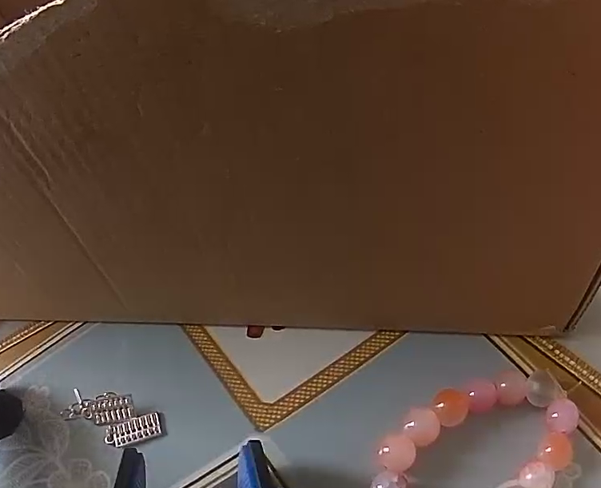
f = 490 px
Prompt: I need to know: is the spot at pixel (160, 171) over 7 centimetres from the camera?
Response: yes

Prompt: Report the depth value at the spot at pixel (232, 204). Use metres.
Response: 0.11 metres

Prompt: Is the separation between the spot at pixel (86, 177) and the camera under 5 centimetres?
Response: no

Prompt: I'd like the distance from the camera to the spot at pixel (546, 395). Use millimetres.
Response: 118 millimetres

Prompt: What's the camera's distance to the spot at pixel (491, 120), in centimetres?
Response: 9 centimetres

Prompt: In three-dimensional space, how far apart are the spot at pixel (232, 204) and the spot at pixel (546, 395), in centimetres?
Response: 10 centimetres

